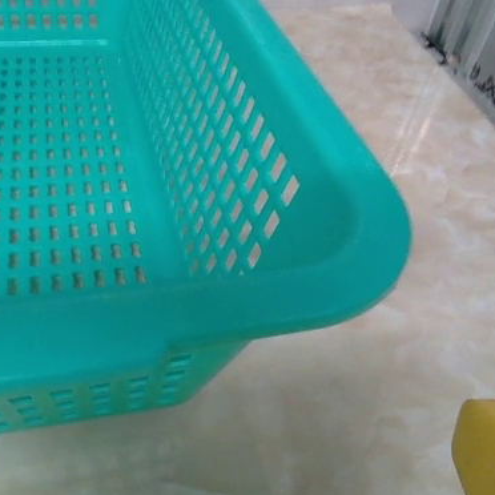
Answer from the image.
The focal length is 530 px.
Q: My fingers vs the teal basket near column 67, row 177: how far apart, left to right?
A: 6.6 cm to the left
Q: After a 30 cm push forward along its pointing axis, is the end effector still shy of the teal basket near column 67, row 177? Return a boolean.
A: False
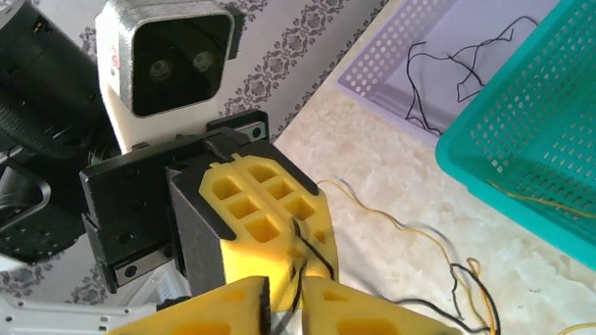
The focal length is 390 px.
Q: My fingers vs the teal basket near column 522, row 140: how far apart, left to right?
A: 27.8 cm to the right
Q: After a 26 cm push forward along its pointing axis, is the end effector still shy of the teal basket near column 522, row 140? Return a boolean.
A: True
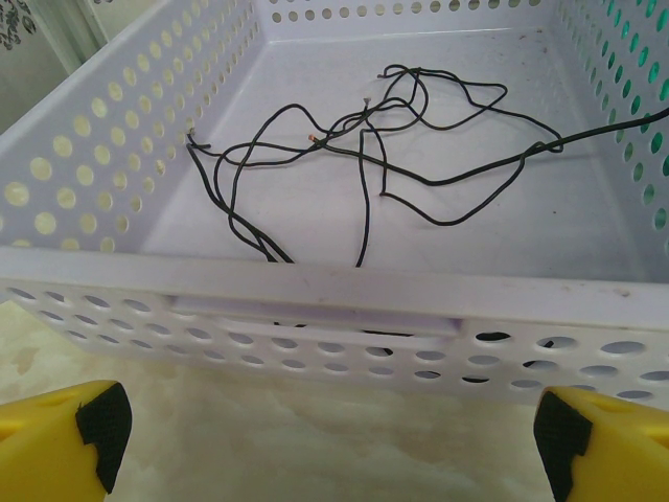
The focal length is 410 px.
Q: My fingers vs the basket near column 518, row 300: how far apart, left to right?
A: 3.6 cm to the right
